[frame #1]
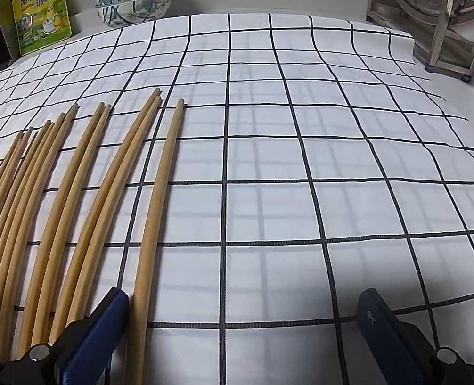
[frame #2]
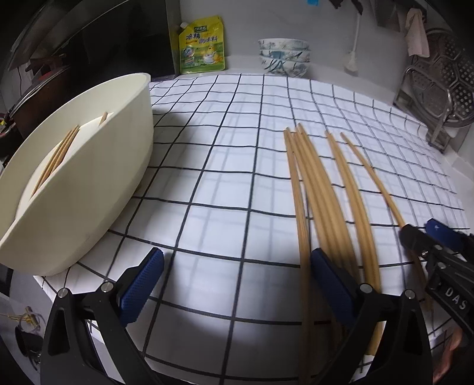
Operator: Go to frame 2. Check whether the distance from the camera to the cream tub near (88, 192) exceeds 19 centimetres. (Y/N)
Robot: N
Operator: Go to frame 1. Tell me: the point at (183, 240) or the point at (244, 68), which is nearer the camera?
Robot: The point at (183, 240)
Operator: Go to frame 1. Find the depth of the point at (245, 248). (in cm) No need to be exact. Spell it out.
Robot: Thirteen centimetres
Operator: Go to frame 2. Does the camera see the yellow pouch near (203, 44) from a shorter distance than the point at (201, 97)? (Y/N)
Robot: N
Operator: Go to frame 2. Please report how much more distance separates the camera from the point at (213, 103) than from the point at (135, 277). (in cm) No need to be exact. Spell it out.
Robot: Eighteen centimetres
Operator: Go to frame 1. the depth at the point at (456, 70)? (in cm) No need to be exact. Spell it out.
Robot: Twenty-seven centimetres
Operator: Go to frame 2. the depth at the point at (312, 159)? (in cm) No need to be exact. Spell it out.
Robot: Seventeen centimetres
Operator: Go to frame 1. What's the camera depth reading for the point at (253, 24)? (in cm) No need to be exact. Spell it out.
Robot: Thirty centimetres
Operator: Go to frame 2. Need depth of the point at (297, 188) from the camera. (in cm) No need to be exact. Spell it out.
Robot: Fifteen centimetres
